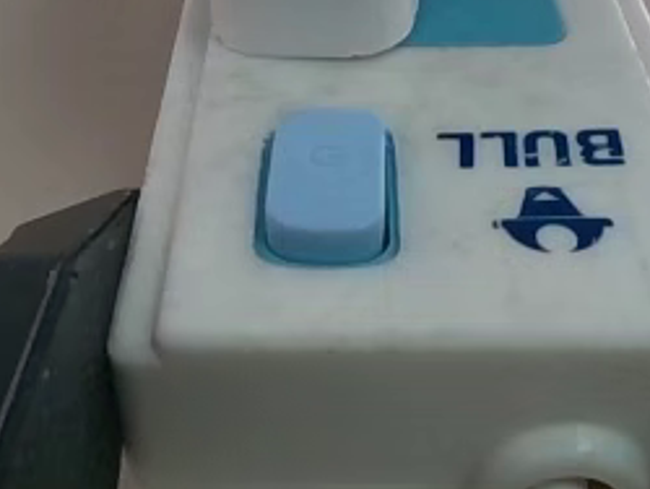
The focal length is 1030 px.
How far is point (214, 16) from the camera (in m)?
0.118
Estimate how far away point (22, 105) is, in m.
0.166
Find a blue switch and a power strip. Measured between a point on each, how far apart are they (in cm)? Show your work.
Blue switch: pixel (323, 198), depth ≈ 9.3 cm
Power strip: pixel (562, 316), depth ≈ 8.5 cm
Difference in the image plane ≈ 2.2 cm
Depth difference = 9.3 - 8.5 = 0.8 cm
Total distance = √(difference in the image plane² + depth difference²) = √(2.2² + 0.8²) = 2.3 cm
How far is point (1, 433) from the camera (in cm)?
6.5
